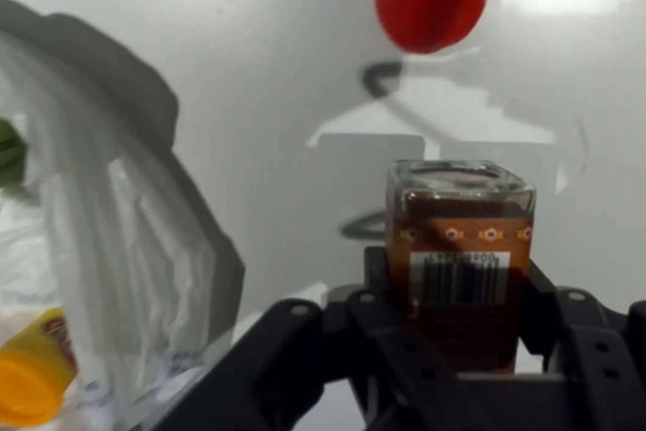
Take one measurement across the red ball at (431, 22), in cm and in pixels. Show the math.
Physical span ≈ 3.7 cm
Edges: (380, 22), (477, 22)
Span in pixels = 477 − 380 = 97 px
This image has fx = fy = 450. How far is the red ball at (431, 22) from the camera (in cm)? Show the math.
Distance = focal length × physical span ÷ span in pixels = 450 × 3.7 ÷ 97 = 17.2 cm
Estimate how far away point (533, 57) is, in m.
0.210
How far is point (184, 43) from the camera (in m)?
0.214
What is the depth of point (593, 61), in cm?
20.9
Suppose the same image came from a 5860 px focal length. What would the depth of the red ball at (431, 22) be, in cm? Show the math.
Distance = focal length × physical span ÷ span in pixels = 5860 × 3.7 ÷ 97 = 223.5 cm
